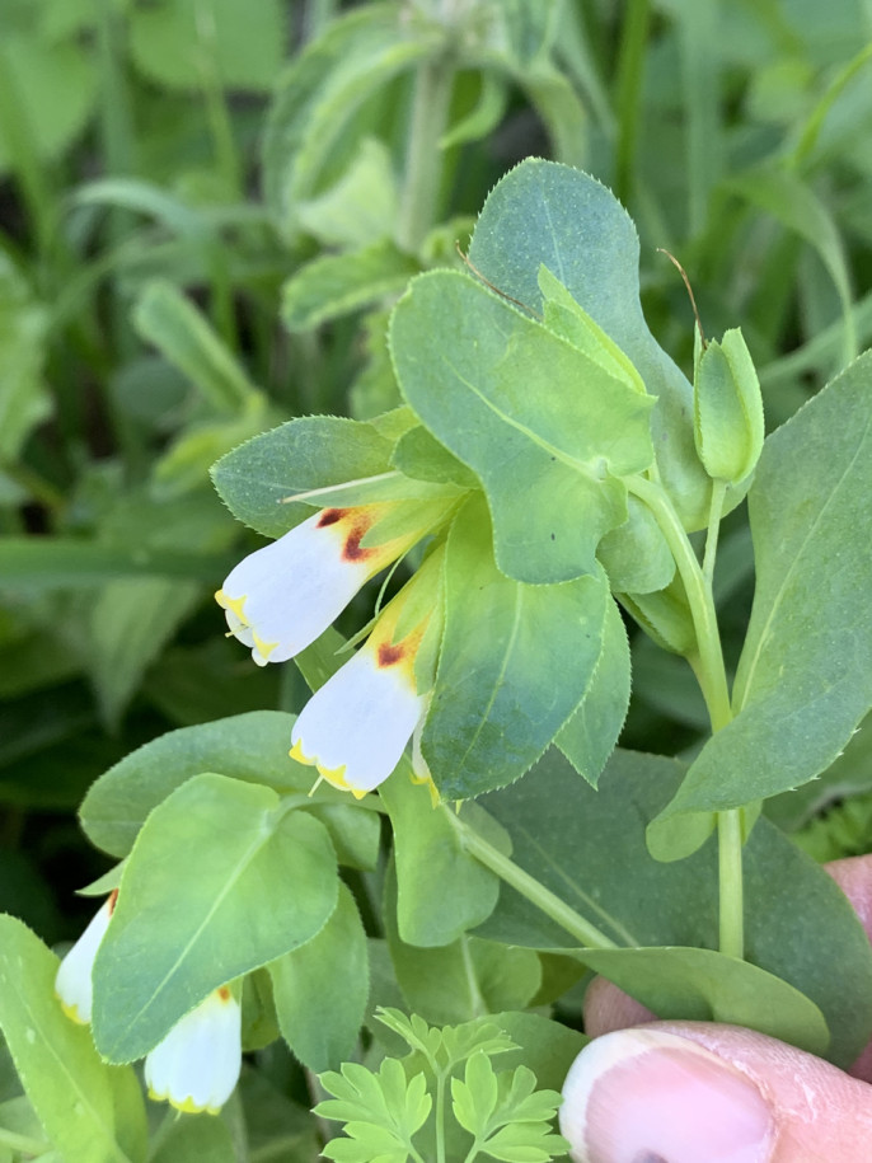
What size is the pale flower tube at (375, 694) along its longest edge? 2.1 cm
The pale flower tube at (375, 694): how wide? 0.8 cm
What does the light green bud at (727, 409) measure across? 0.6 cm
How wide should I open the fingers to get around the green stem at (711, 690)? 0.2 cm
